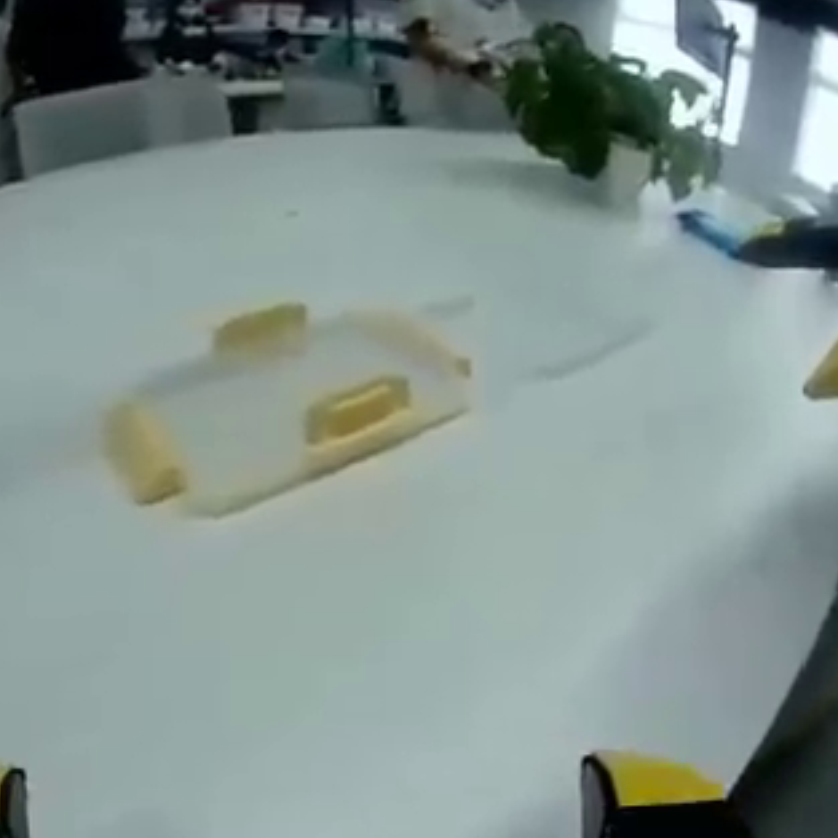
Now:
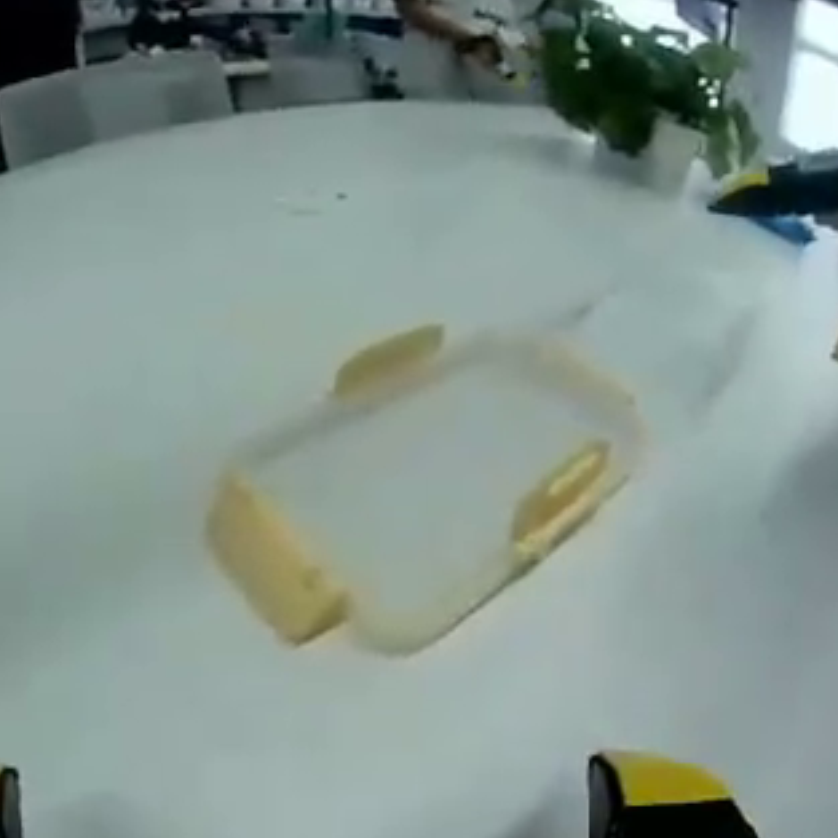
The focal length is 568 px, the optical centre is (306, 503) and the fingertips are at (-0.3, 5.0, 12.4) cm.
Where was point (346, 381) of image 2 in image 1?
[223, 342]
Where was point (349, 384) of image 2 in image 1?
[226, 345]
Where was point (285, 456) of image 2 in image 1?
[171, 398]
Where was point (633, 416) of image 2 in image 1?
[466, 382]
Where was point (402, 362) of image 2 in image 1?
[271, 332]
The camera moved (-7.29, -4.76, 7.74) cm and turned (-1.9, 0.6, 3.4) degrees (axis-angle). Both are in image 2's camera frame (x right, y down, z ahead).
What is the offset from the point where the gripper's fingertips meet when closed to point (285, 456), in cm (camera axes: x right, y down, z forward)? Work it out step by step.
Match in image 1: (171, 398)
Lens distortion: small
With the camera's turn undone = (171, 398) rotated by (1.9, -0.6, -3.4) degrees = (157, 387)
Shift in x = 157 − 285 = -128 px
Pixels from centre = 157 − 306 = -149 px
Depth = (focal length × move right − pixels from centre × move ahead) / shift = (568 × (-7.29) − (-149) × 7.74) / (-128) = (-4140.72 − (-1153.26)) / (-128) = -2987.46 / (-128) = 23.3 cm
Right of the camera = (x − centre x) × depth / focal length = (285 − 306) × 23.3 / 568 = -0.9 cm
Down from the camera = (y − centre y) × depth / focal length = (456 − 503) × 23.3 / 568 = -1.9 cm
From the fingertips = (right, down, depth) − fingertips = (-0.9, -1.9, 23.3) − (-0.3, 5.0, 12.4) = (-0.6, -6.9, 10.9) cm
If I closed now, would that point be between the fingertips? no
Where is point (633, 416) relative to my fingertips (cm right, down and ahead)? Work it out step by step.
Match in image 1: (466, 382)
Lens distortion: too large to triangulate
Depth ≈ 25.0 cm
Right of the camera ≈ 16.5 cm
Down from the camera ≈ -4.4 cm
From the fingertips = (right, down, depth) − fingertips = (16.5, -4.4, 25.0) − (-0.3, 5.0, 12.4) = (16.8, -9.4, 12.6) cm
If I closed now, would that point be between the fingertips? no
